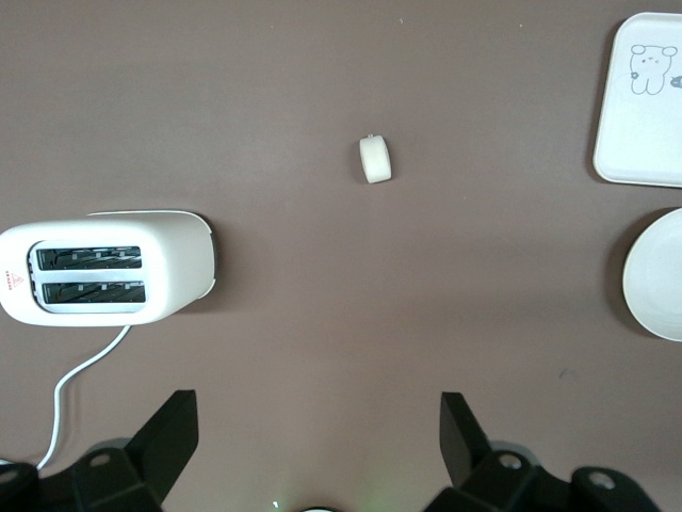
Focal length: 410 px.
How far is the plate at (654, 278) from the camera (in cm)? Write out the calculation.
True span ~ 16.2 cm
Edge pixels: (652, 223), (652, 333)
Span in pixels = 333 - 223 = 110 px
Depth = focal length * true span / span in pixels = 410 * 16.2 / 110 = 60.4 cm
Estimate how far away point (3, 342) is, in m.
0.671
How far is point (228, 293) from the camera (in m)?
0.642
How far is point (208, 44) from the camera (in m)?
0.583
